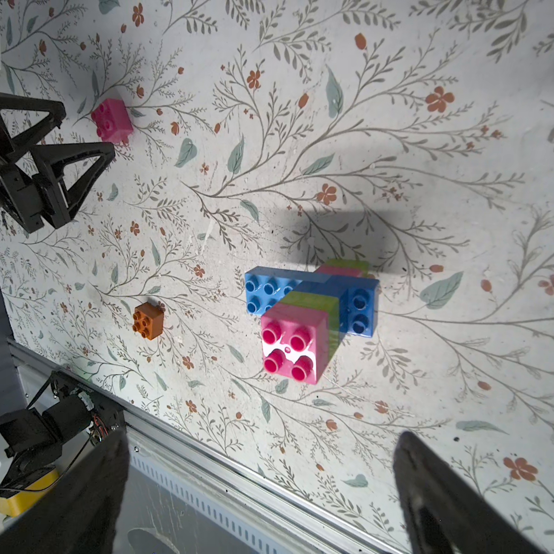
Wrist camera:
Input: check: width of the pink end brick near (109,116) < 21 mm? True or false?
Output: False.
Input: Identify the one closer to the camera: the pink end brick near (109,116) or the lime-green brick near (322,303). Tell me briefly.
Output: Closer: the lime-green brick
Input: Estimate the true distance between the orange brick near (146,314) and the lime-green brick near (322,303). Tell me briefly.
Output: Straight line: 272 mm.
